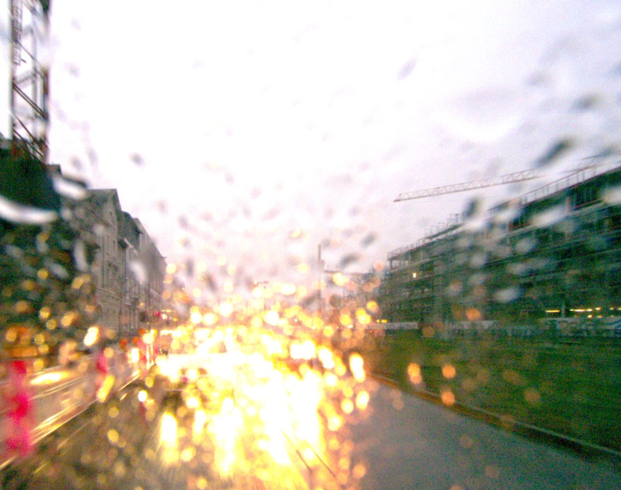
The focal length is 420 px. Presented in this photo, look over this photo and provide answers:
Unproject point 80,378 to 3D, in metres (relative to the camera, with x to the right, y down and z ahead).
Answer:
(-4.02, 2.25, 6.48)

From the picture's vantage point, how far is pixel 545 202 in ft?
235

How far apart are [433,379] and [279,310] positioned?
55341 mm

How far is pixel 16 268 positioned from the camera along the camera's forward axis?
849 cm

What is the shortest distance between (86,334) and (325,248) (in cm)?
3484

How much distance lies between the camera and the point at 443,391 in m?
9.95

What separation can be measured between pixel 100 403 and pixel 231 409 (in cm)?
261

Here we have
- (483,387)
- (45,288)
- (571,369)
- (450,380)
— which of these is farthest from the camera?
(571,369)

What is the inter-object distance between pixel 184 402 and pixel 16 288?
184 inches

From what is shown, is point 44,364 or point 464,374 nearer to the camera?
point 44,364

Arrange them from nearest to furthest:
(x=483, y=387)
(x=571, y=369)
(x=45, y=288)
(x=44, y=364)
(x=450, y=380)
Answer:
1. (x=44, y=364)
2. (x=45, y=288)
3. (x=483, y=387)
4. (x=450, y=380)
5. (x=571, y=369)

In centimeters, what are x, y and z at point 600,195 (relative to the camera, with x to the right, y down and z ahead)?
(3698, -538, 7032)

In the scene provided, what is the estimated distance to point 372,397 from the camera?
9.52m

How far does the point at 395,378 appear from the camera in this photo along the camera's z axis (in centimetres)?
1198

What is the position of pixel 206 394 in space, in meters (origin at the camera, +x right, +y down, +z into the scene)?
(-2.27, 3.23, 8.65)

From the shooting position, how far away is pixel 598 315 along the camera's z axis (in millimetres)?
50360

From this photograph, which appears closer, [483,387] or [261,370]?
[483,387]

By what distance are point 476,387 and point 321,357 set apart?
440 inches

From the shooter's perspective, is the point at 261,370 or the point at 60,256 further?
the point at 261,370

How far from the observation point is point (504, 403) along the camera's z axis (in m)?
8.86

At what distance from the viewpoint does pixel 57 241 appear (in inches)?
362

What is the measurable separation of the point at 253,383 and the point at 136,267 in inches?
1820

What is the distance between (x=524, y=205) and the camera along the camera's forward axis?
2883 inches
